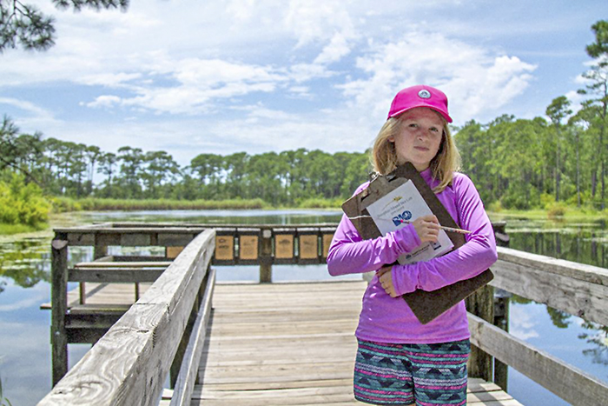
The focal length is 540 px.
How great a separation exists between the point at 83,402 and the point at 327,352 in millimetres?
3021

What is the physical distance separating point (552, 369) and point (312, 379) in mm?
1411

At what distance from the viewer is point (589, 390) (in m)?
1.98

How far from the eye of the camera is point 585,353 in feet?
34.0

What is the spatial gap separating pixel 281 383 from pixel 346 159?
2522 inches

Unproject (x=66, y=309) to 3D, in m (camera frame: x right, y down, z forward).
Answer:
(-2.53, 1.14, 5.75)

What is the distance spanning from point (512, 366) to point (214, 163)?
254ft

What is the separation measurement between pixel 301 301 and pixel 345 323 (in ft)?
3.56

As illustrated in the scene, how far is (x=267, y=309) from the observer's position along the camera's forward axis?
5242 millimetres

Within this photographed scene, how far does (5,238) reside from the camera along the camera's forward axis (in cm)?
1889

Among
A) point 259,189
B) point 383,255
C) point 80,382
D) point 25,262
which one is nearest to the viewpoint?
point 80,382

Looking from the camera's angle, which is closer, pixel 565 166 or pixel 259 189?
pixel 565 166

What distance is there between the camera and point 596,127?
36438 mm

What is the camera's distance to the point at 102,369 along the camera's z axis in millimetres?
1003

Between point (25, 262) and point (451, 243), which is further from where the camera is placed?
point (25, 262)

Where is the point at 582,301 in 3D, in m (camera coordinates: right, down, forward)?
(1.09, 0.38, 2.11)

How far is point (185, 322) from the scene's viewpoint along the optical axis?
2314 millimetres

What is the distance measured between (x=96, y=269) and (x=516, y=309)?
11.8 meters

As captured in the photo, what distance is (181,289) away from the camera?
2121 mm

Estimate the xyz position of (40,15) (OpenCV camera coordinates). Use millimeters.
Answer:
(-3304, -2352, 6762)

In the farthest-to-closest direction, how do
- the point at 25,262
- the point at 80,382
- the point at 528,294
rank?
the point at 25,262 → the point at 528,294 → the point at 80,382

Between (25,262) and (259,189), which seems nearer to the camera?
(25,262)

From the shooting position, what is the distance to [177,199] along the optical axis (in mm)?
67125
